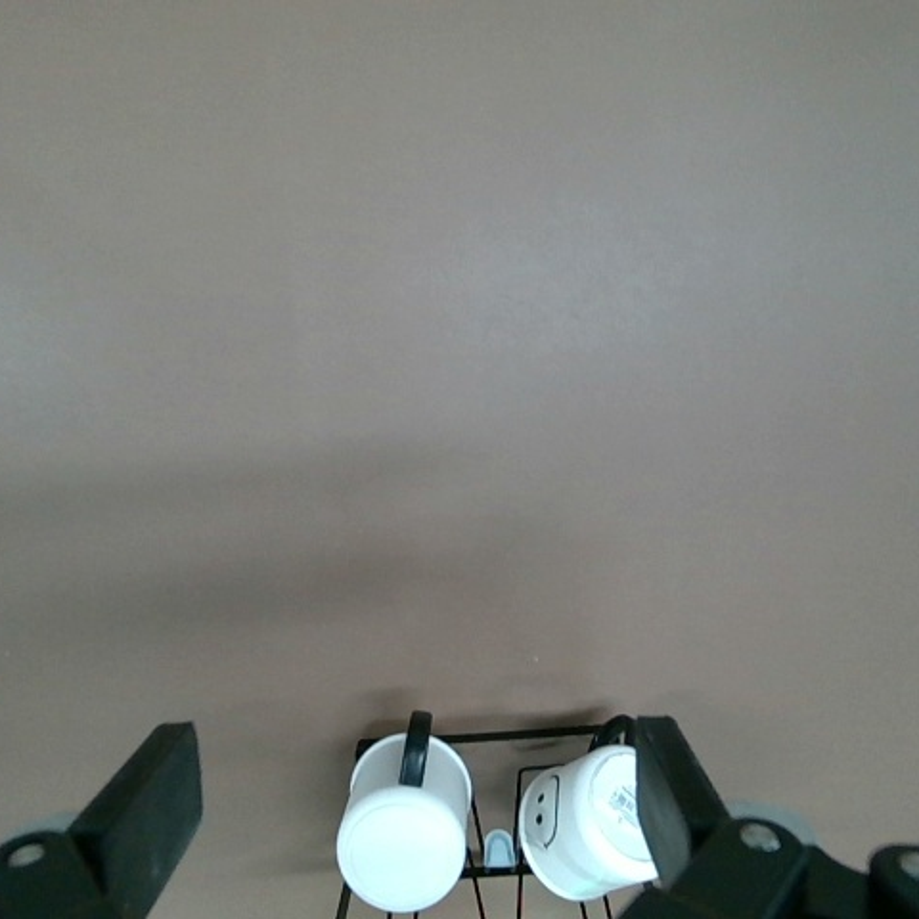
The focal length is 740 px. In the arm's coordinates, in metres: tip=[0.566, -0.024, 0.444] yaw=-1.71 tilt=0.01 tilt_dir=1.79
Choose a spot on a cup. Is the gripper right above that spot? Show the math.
Cup: at (401, 843)
Where the gripper would land: (454, 470)
Gap right in the image: about -0.037 m
Gap up in the image: about -0.231 m
Image right, in the arm's axes = (cos(yaw), sin(yaw)) = (cos(-1.71), sin(-1.71)) = (-0.139, -0.990)
Image up, in the arm's axes = (-sin(yaw), cos(yaw)) = (0.990, -0.139)
Move = gap right * image right + gap up * image up = -0.037 * (-0.139, -0.990) + (-0.231) * (0.990, -0.139) = (-0.224, 0.069) m
New position = tip + move = (0.566, -0.024) + (-0.224, 0.069) = (0.342, 0.045) m
Distance to move = sqrt((-0.224)^2 + 0.069^2) = 0.234 m
Lined up (within 0.02 m)? 0.234 >= 0.02, so no
